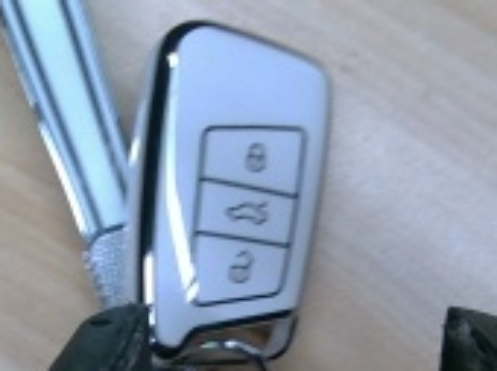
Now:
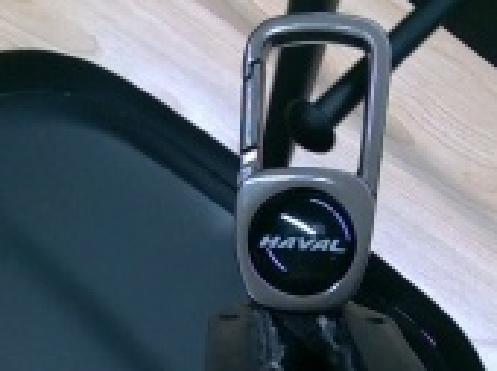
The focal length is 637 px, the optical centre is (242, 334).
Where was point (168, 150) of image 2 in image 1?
out of view
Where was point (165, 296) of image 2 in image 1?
out of view
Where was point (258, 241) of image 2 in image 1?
moved
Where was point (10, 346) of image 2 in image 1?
out of view
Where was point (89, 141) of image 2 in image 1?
out of view
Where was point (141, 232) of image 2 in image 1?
out of view
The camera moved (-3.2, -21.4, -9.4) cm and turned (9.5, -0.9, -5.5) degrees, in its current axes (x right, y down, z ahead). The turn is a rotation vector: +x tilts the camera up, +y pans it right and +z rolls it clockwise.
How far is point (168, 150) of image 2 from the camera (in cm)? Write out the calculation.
Same point in image 1: out of view, so can't triangulate
Depth by eye ≈ 28.4 cm
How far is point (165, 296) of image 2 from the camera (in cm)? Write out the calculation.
Same point in image 1: out of view, so can't triangulate
Depth by eye ≈ 27.5 cm
